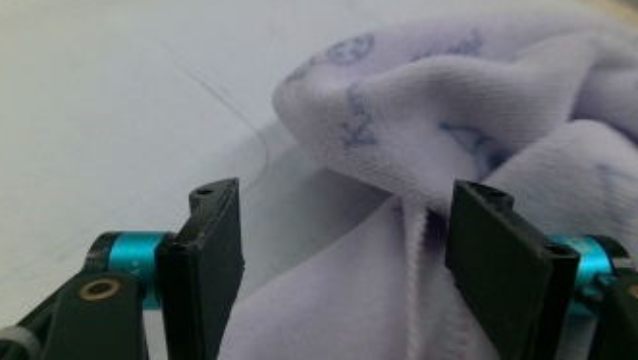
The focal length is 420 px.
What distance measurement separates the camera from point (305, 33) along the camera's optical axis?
0.846 feet

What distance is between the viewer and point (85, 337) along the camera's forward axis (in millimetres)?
54

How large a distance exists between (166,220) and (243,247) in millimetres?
31

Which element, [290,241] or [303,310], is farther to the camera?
[290,241]

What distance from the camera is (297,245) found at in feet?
0.525

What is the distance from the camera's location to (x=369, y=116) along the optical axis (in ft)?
0.445

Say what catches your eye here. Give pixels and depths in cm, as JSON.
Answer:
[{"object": "cloth", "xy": [475, 104], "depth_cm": 14.6}]

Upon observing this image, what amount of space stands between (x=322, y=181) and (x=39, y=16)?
18.2 cm

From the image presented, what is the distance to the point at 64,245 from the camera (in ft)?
0.467

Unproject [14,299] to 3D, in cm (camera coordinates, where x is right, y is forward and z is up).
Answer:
(-9.7, 12.8, -3.8)

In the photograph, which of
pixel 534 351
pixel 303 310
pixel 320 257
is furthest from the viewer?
pixel 320 257

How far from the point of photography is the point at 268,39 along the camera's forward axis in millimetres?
247

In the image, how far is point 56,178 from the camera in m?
0.159

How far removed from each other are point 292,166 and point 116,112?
84 millimetres

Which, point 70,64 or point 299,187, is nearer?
point 299,187

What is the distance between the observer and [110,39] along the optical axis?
0.722 ft

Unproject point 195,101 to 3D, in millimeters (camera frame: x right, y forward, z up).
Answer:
(-60, 202, 38)
